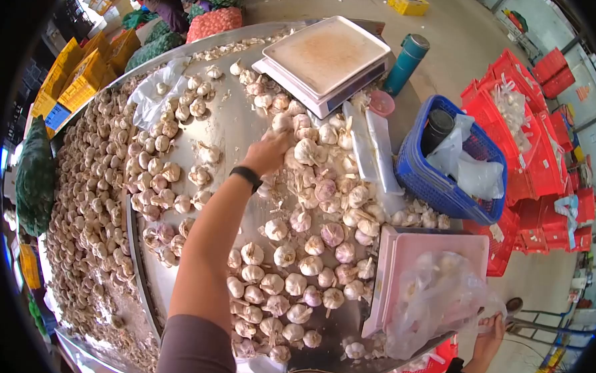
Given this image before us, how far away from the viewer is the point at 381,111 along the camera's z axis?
0.589 m

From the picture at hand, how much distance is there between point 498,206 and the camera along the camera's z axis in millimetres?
351

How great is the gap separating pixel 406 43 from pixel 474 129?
314 millimetres

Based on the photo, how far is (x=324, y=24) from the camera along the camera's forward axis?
1.701ft

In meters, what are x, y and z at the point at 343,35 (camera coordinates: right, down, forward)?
(0.132, -0.482, 0.514)

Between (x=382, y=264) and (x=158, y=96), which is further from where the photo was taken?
(x=158, y=96)

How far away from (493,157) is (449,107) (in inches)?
8.92

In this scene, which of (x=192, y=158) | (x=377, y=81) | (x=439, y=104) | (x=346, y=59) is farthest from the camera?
(x=377, y=81)

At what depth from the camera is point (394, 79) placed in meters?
0.544

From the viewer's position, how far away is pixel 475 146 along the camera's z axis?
0.431 meters

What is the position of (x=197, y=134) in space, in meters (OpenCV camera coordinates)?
(-0.308, -0.156, 0.557)

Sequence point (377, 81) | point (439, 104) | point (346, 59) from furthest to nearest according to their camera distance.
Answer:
point (377, 81) > point (346, 59) > point (439, 104)

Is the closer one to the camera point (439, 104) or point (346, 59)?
point (439, 104)

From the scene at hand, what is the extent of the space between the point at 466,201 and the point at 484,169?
11.3 centimetres

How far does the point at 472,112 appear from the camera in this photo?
2.228 feet

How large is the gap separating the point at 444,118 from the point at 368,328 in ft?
1.781

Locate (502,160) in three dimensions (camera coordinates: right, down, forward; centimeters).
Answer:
(60.8, -8.1, 37.8)

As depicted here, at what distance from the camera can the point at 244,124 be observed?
1.862ft

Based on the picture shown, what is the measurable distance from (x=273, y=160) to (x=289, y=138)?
104 millimetres

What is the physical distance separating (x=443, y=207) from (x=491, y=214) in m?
0.152

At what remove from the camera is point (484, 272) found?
0.346 meters

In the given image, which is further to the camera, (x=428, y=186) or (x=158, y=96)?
(x=158, y=96)

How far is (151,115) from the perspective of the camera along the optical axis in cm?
52.0
